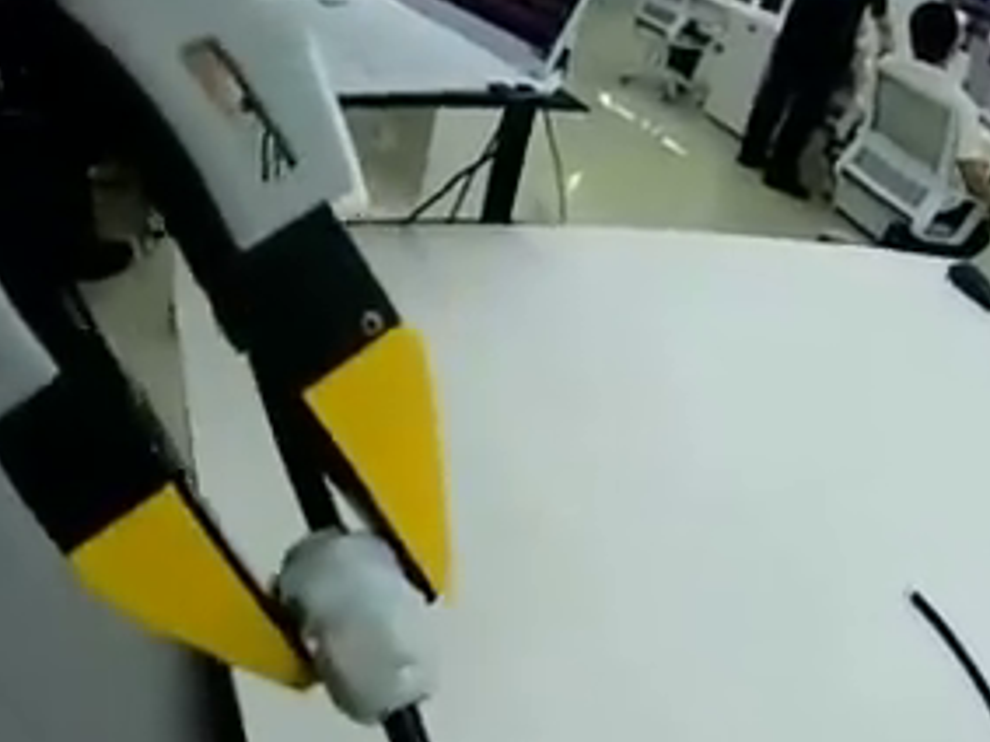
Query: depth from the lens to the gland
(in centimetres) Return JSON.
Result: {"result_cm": 10.8}
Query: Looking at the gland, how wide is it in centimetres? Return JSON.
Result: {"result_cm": 1.9}
